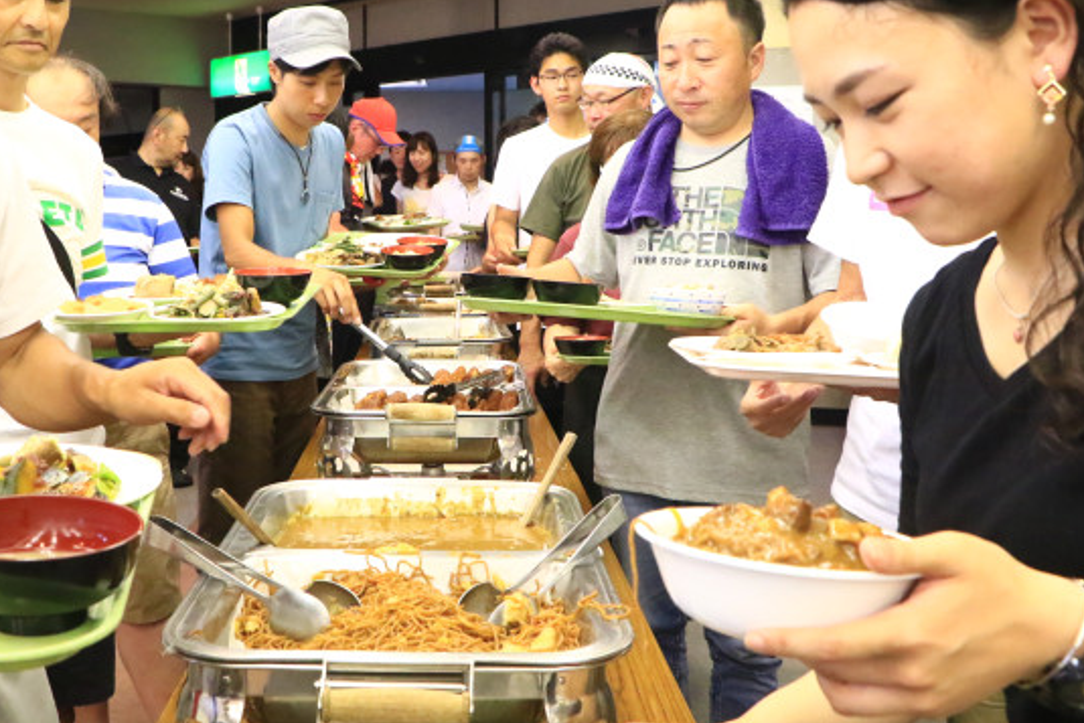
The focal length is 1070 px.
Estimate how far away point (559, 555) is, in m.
1.462
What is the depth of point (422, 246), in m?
3.684
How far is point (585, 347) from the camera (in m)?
2.713
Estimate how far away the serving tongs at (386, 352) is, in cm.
266.0
